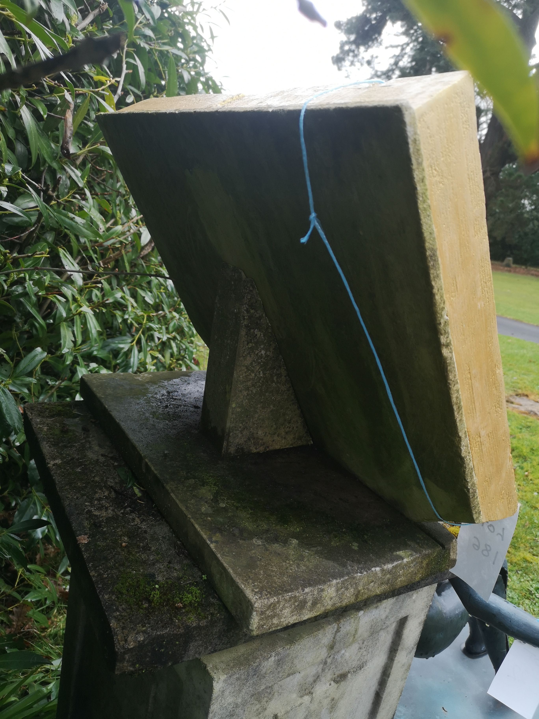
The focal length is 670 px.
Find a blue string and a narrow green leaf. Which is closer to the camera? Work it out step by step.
Blue string: at (346, 285), depth ~ 61.3 cm
Narrow green leaf: at (30, 131), depth ~ 100.1 cm
Compare the depths: 61.3 < 100.1
Closer: blue string
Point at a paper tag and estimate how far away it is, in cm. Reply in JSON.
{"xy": [483, 552], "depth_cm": 76.6}
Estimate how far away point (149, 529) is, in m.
0.73
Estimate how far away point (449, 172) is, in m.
0.51
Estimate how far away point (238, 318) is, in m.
0.80
